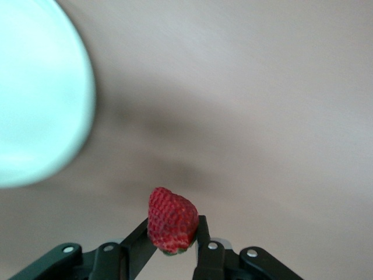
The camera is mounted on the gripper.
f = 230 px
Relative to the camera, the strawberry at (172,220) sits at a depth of 12.8 centimetres.
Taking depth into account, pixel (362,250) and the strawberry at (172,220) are 33.1 centimetres apart.
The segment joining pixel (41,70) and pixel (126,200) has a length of 15.9 centimetres.
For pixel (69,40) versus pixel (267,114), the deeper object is pixel (267,114).
